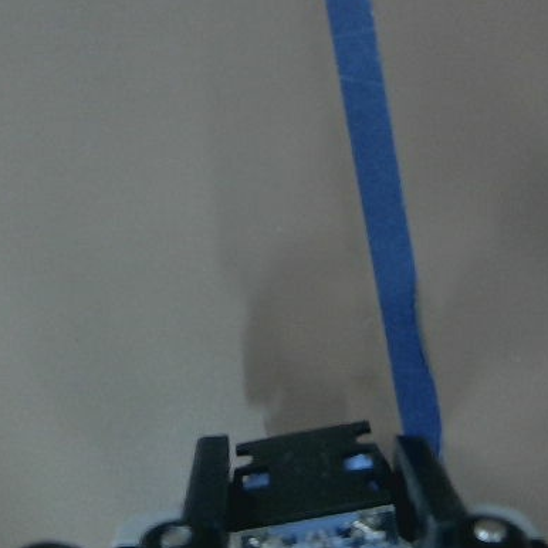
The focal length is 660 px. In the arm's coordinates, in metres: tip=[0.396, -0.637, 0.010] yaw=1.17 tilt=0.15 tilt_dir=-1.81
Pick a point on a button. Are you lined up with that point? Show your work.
Button: pixel (313, 543)
Spot straight below the gripper: (311, 476)
Offset right in the picture ≈ 0.003 m
Offset up in the picture ≈ -0.001 m
Picture right, in the arm's axes = (cos(yaw), sin(yaw)) = (cos(1.17), sin(1.17)) = (0.390, 0.921)
Picture up, in the arm's axes = (-sin(yaw), cos(yaw)) = (-0.921, 0.390)
Move = offset right × picture right + offset up × picture up = 0.003 × (0.390, 0.921) + (-0.001) × (-0.921, 0.390) = (0.002, 0.002) m
Goal = tip + move = (0.396, -0.637) + (0.002, 0.002) = (0.398, -0.635) m
Distance to move = √(0.002² + 0.002²) = 0.003 m
Lined up (within 0.02 m)? 0.003 < 0.02, so yes
